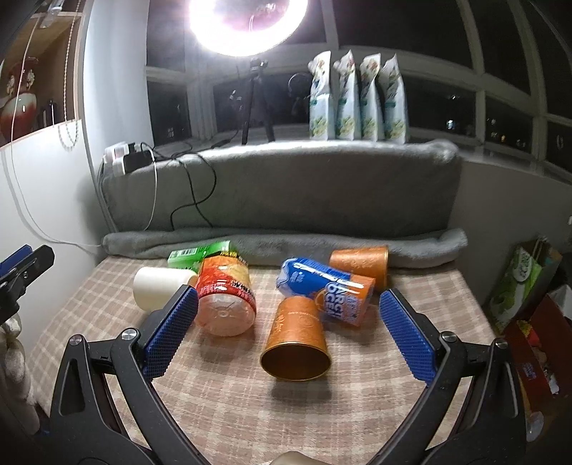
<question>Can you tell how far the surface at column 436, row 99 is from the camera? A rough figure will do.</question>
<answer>33 in</answer>
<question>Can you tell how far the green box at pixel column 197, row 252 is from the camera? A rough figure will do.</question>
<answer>13 in</answer>
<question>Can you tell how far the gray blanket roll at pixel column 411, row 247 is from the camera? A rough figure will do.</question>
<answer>13 in</answer>
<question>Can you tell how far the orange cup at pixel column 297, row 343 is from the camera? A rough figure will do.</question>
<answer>7 in</answer>
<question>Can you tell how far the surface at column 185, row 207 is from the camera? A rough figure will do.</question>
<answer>17 in</answer>
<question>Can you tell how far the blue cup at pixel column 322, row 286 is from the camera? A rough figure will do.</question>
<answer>10 in</answer>
